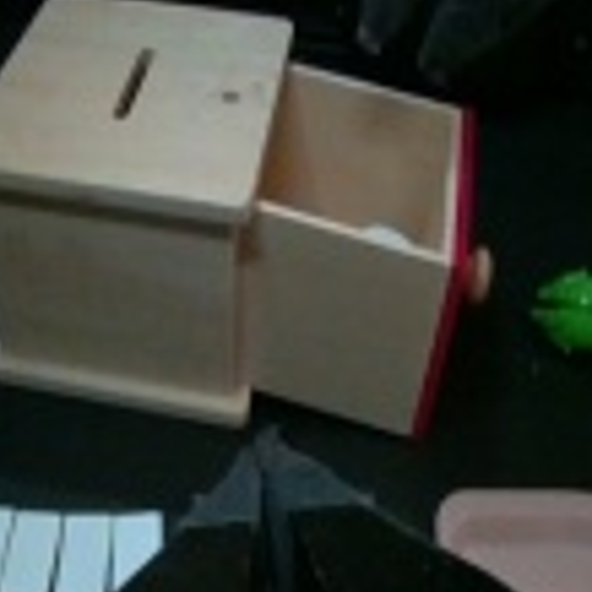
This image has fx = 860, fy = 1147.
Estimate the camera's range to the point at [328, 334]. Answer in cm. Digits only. 45.7
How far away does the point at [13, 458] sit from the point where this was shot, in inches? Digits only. 17.9
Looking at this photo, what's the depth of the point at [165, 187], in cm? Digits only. 41.3
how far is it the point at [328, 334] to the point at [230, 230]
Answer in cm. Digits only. 7.4
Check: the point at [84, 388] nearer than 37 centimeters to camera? No.
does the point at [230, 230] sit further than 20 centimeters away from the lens Yes.
